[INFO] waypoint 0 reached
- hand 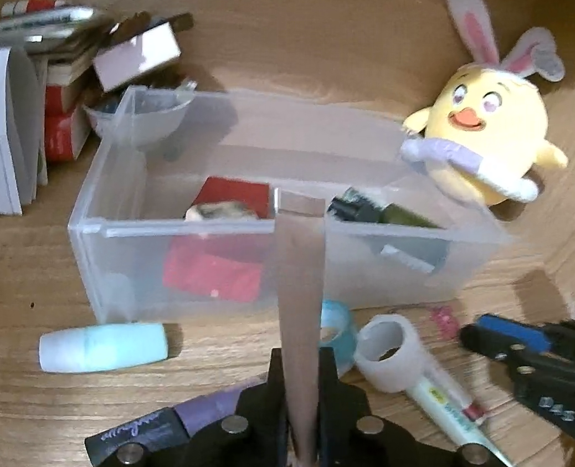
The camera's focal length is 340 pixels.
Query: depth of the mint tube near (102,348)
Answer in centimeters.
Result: 14.5
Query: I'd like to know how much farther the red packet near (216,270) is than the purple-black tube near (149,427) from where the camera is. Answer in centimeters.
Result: 4.4
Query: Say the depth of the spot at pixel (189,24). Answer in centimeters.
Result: 28.5
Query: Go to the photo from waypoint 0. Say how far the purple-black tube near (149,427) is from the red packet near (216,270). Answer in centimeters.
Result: 7.8
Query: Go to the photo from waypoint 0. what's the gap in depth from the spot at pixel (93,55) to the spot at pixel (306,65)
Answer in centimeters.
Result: 12.4
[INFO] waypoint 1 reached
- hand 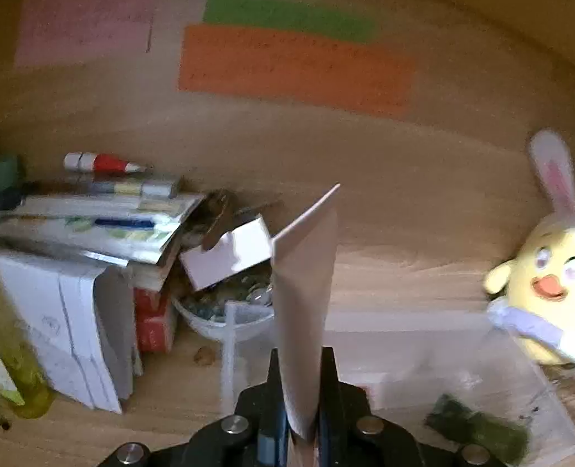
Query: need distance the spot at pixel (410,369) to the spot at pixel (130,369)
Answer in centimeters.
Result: 25.8
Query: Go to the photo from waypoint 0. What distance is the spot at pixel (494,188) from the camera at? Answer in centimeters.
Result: 30.7
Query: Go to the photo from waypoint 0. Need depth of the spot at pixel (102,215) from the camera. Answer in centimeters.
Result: 14.6
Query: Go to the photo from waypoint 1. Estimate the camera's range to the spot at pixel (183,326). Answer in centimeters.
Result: 31.7
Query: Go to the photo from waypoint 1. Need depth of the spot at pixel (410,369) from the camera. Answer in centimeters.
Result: 30.0
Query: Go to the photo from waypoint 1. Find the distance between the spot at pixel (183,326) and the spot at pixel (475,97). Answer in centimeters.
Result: 37.7
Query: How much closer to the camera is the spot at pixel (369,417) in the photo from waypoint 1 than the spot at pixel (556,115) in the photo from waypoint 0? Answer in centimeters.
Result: 24.6
